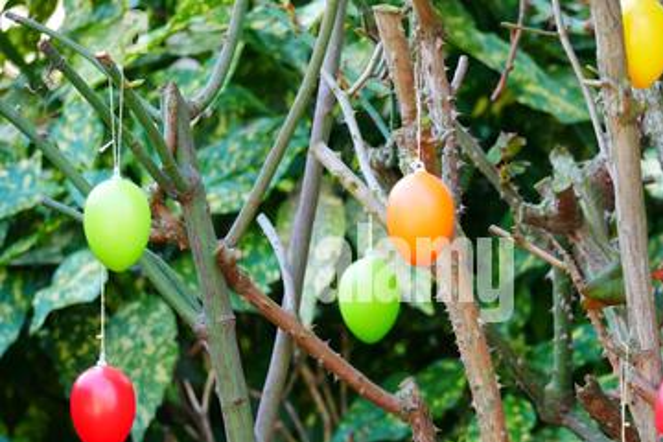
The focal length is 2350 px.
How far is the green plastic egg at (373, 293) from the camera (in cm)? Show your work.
Edge pixels: (370, 253), (370, 344)
Real span ≈ 6.3 cm
Apparent span = 344 − 253 = 91 px
Depth = focal length × real span / apparent span = 2350 × 6.3 / 91 = 162.7 cm
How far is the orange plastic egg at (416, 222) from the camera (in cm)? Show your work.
Edge pixels: (421, 169), (421, 264)
Real span ≈ 6.1 cm
Apparent span = 264 − 169 = 95 px
Depth = focal length × real span / apparent span = 2350 × 6.1 / 95 = 150.9 cm
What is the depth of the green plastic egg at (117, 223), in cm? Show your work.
Edge pixels: (117, 174), (117, 272)
Real span ≈ 6.4 cm
Apparent span = 272 − 174 = 98 px
Depth = focal length × real span / apparent span = 2350 × 6.4 / 98 = 153.5 cm
